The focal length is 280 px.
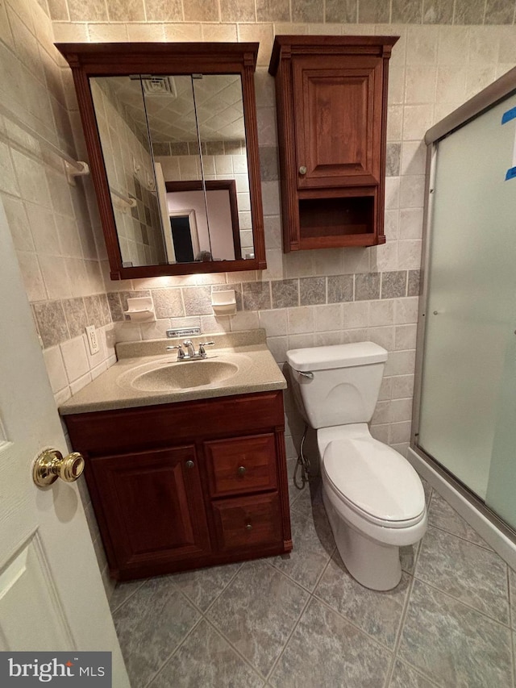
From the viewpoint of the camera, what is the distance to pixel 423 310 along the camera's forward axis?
1472 millimetres

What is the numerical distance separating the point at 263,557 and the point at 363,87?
195cm

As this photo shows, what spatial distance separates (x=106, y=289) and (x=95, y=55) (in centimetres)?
83

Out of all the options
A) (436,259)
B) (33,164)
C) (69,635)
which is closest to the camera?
(69,635)

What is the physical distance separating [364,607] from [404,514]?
436mm

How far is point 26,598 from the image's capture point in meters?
0.43

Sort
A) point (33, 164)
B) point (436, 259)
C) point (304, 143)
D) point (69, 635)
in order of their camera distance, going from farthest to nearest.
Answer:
point (436, 259), point (304, 143), point (33, 164), point (69, 635)

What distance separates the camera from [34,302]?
2.78 ft

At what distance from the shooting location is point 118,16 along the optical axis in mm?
1079

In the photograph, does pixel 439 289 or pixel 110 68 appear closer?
pixel 110 68

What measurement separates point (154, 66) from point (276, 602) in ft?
6.66

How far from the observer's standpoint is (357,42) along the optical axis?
1.02m

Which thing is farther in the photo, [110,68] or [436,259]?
[436,259]

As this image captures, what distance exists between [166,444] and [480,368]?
1.34 meters

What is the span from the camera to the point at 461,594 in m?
1.04

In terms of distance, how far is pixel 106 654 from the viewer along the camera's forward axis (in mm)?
624

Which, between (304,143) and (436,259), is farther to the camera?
(436,259)

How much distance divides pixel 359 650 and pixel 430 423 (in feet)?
3.46

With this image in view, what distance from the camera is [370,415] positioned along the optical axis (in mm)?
1357

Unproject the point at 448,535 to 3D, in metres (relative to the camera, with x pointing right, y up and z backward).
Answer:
(0.86, -0.86, -1.26)

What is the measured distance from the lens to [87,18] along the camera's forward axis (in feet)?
3.53

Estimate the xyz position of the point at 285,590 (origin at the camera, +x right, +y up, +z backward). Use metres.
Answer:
(0.11, -0.96, -1.09)

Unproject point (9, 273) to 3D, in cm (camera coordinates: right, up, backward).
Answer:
(-40, 11, -45)
